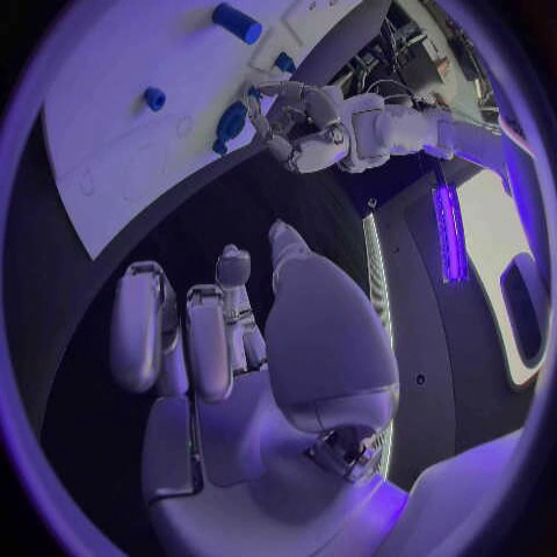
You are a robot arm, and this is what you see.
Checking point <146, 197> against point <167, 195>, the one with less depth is point <146, 197>.
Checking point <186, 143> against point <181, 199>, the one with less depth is point <186, 143>.
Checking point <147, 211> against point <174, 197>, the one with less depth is point <147, 211>.
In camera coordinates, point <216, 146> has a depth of 22.5 centimetres.
